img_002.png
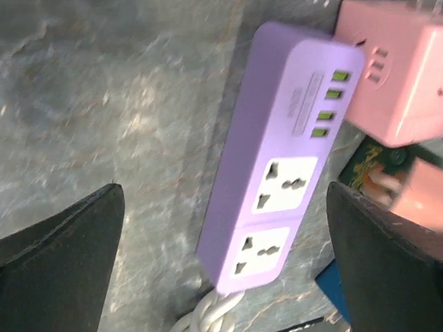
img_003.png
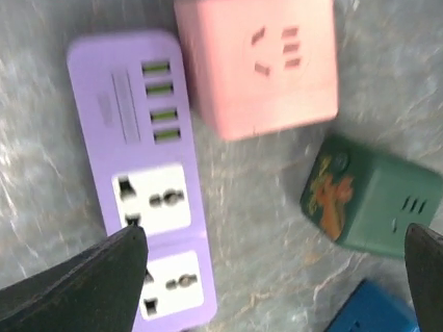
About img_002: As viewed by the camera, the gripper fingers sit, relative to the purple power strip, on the left.
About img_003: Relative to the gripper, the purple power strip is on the left.
